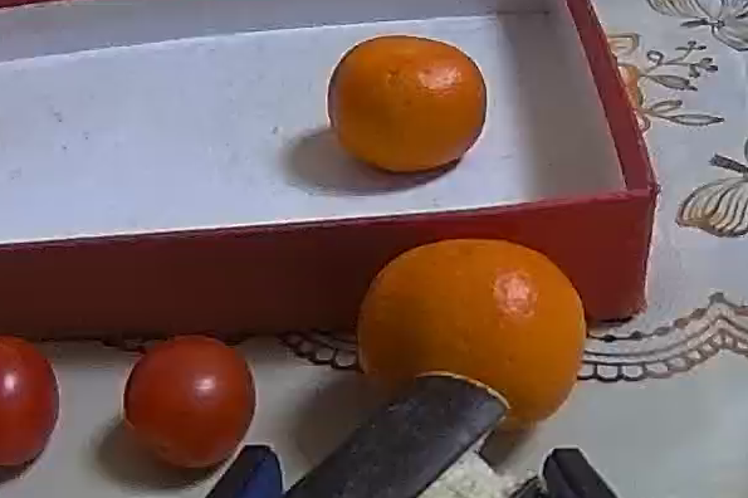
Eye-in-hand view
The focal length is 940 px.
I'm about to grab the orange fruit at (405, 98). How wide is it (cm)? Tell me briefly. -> Close to 4.4 cm.
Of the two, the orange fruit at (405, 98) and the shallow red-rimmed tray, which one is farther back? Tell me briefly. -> The shallow red-rimmed tray, I'd say.
